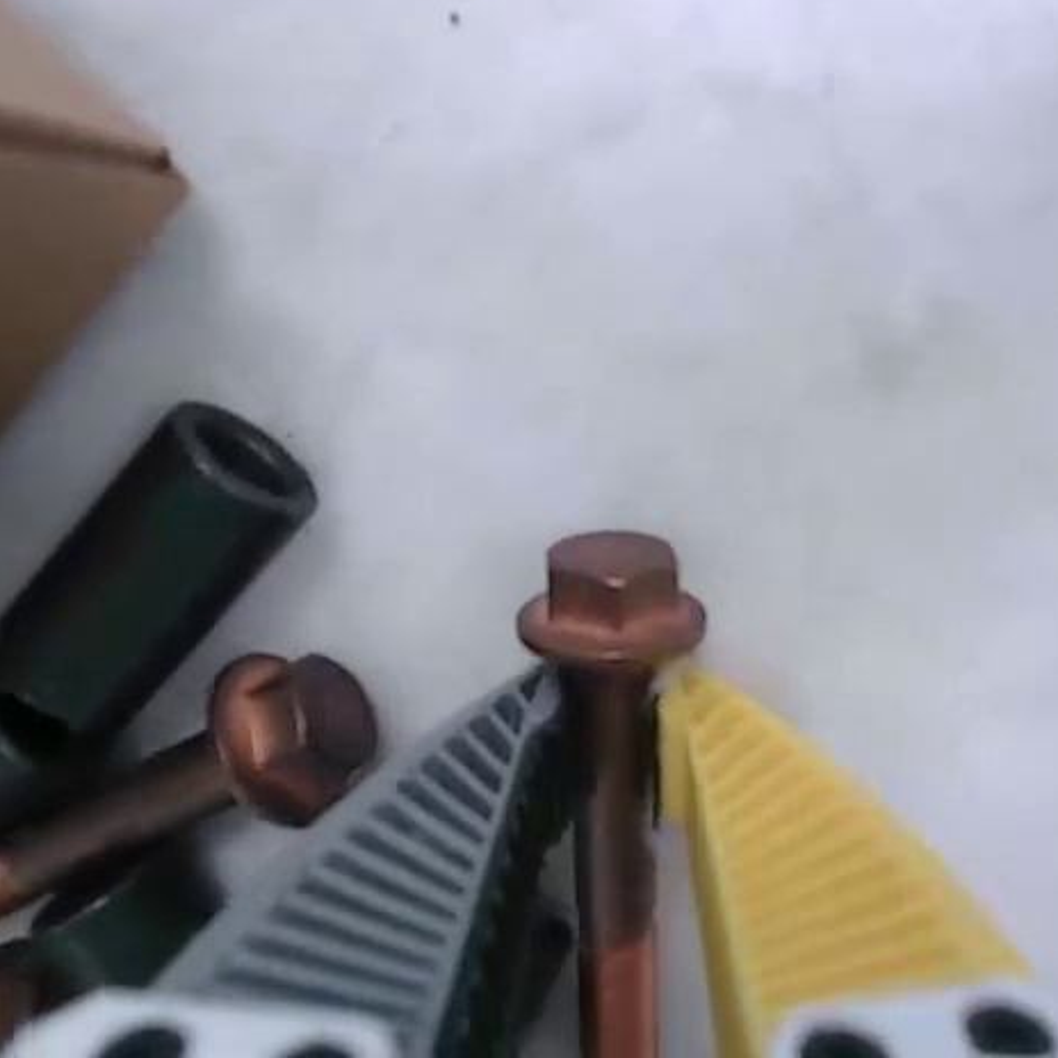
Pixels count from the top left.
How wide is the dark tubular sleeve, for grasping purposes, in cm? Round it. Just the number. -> 2
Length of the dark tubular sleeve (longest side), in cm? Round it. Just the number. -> 4
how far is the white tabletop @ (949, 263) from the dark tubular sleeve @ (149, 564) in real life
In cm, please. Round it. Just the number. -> 10
